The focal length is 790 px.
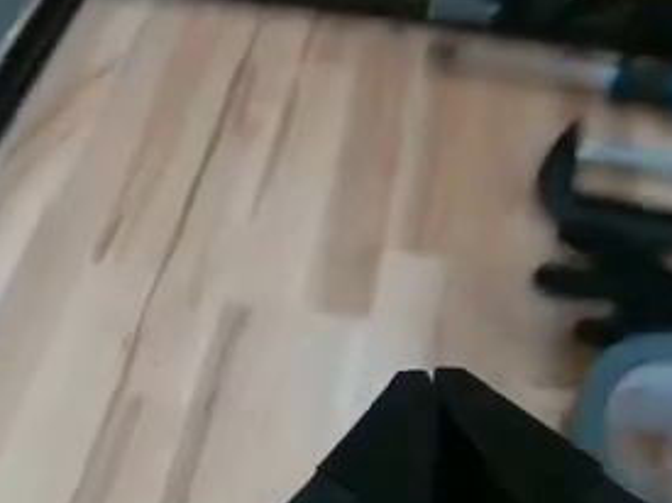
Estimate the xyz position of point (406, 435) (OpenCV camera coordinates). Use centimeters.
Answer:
(0.7, 1.9, 8.1)

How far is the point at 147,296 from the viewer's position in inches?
18.52

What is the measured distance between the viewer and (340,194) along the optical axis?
20.63 inches

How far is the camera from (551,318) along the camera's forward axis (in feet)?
1.534

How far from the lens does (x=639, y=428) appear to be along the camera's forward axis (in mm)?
384

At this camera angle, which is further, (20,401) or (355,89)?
(355,89)

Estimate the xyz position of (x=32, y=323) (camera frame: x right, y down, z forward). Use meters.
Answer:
(-0.175, 0.042, 0.456)

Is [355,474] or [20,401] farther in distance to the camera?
[20,401]

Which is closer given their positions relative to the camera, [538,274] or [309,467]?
[309,467]

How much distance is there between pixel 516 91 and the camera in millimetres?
589

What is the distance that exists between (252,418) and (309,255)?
4.50 inches

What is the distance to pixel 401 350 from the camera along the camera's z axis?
45.2 cm

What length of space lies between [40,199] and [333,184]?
191 millimetres

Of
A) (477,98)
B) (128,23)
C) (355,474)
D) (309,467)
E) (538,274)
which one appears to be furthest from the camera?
(128,23)

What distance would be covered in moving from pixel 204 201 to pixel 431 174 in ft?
0.502

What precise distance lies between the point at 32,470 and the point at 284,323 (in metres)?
0.156

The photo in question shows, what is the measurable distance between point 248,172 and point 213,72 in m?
0.107

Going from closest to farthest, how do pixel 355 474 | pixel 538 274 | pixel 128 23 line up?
pixel 355 474 < pixel 538 274 < pixel 128 23

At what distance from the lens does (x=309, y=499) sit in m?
0.068

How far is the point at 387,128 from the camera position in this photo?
0.562 metres

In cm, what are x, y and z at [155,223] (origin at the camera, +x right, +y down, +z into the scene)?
(-11.5, -1.8, 50.4)

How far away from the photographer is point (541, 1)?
0.597 metres

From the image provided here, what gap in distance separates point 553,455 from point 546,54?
578mm
